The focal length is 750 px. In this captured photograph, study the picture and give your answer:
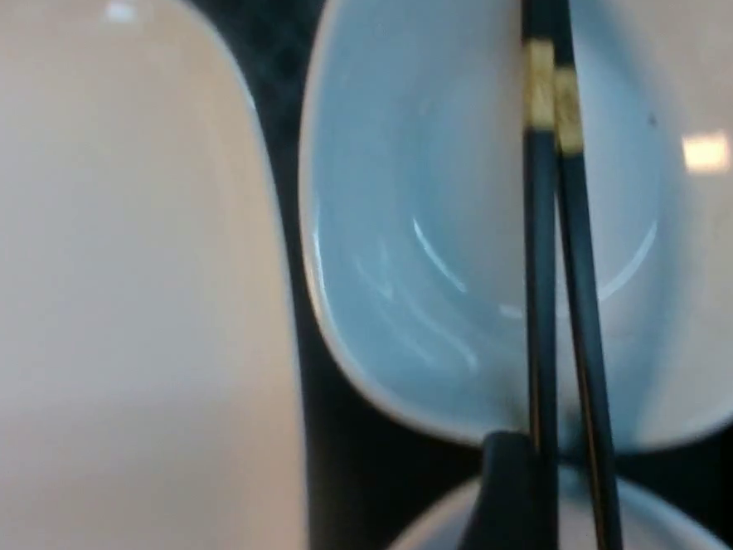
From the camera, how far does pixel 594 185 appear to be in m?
0.206

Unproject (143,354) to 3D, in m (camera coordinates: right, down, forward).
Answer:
(-0.059, 0.021, 0.206)

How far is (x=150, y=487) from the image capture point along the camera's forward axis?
0.206m

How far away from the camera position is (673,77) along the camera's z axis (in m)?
0.204

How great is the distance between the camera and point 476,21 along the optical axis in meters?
0.202

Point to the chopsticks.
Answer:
(548, 231)

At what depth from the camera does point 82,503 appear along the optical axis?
0.676 ft

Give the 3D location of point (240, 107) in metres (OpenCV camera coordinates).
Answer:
(-0.033, -0.045, 0.205)

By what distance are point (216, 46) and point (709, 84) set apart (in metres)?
0.131

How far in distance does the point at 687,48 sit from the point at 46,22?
0.553 ft

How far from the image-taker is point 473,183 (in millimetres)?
206

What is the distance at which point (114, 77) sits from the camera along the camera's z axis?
0.669 ft

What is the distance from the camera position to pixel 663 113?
0.673ft

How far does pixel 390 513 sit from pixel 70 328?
9.9cm

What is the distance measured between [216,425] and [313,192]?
0.071 m
